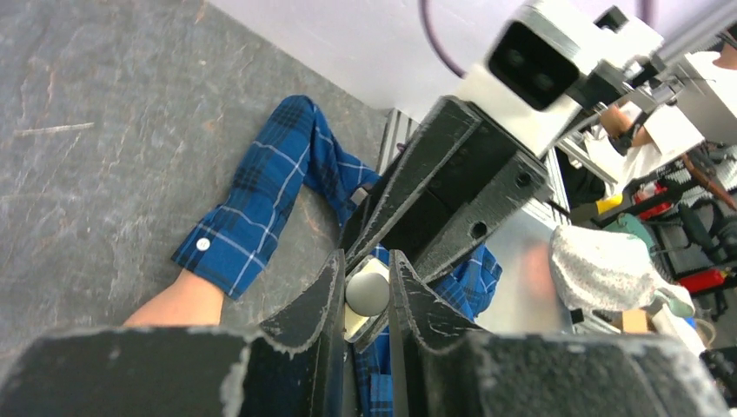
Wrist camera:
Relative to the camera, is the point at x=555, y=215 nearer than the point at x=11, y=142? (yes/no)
no
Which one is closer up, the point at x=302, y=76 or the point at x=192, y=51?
the point at x=192, y=51
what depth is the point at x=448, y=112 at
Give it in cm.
18.8 centimetres
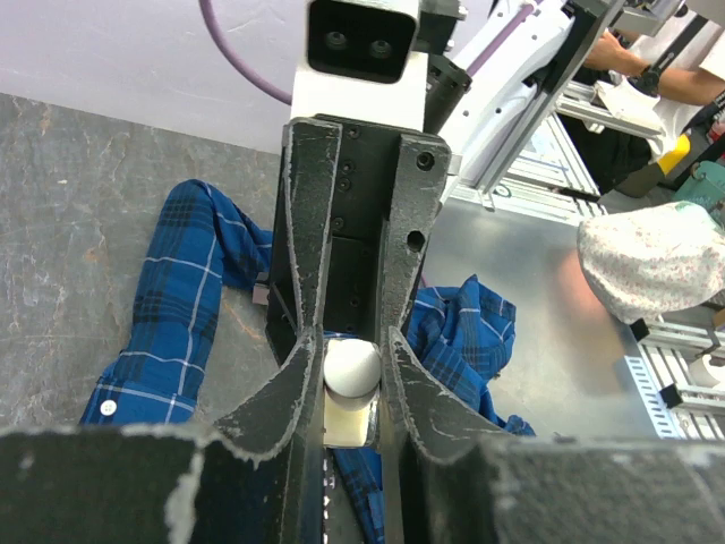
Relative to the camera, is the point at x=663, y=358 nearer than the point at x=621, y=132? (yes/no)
yes
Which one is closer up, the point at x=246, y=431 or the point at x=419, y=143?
the point at x=246, y=431
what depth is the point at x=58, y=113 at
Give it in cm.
67.2 centimetres
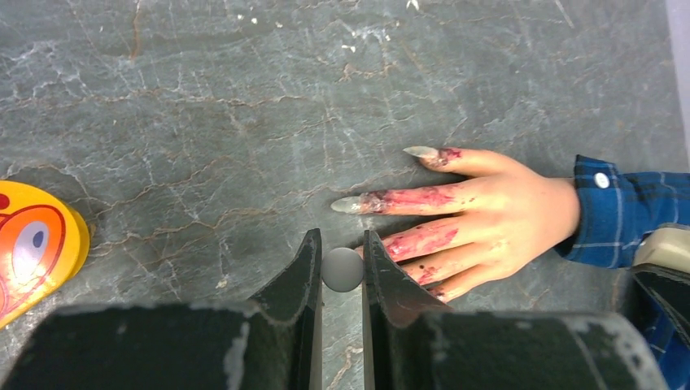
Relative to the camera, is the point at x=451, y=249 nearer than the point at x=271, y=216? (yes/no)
no
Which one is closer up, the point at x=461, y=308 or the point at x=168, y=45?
the point at x=168, y=45
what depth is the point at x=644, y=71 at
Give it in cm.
48.8 centimetres
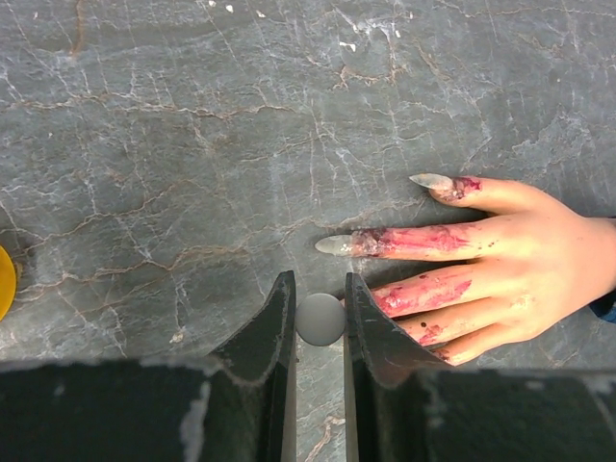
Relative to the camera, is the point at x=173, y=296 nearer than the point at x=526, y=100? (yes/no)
yes
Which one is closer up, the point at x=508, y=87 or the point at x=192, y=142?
the point at x=192, y=142
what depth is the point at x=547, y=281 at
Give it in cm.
20.4 centimetres
